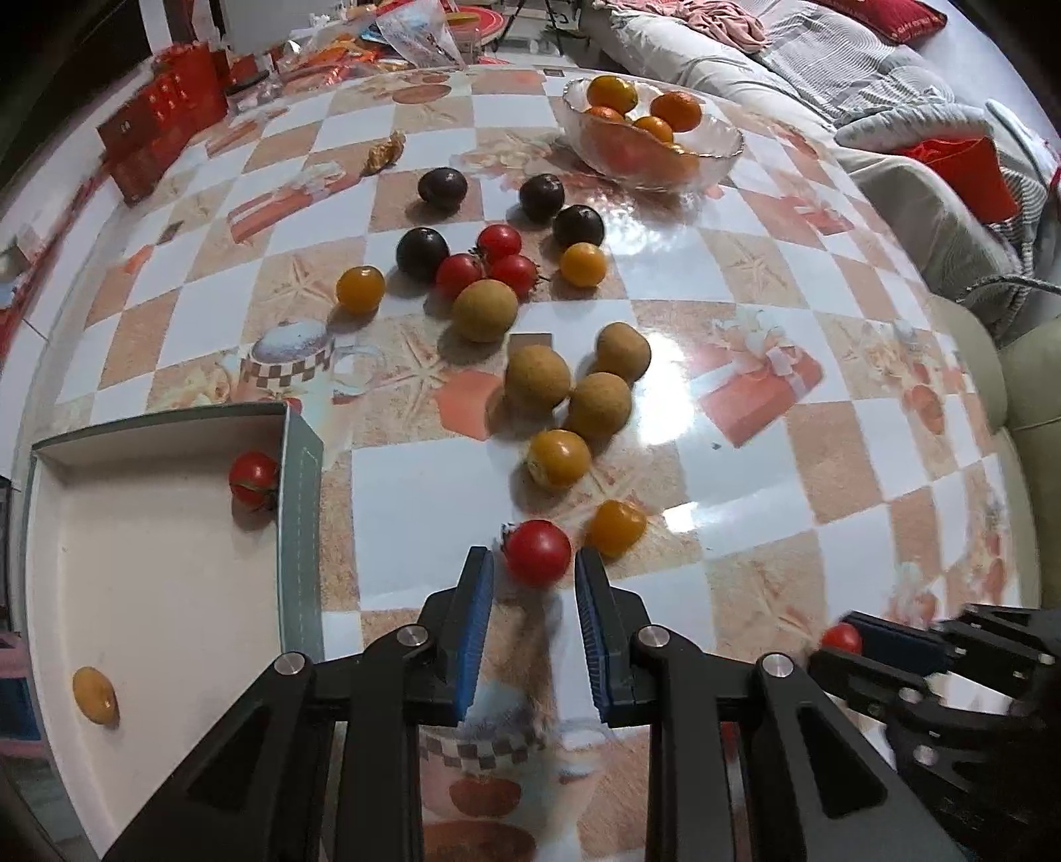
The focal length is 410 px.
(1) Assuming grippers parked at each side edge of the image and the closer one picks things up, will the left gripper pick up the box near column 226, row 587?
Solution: yes
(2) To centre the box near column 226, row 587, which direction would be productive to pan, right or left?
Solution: left
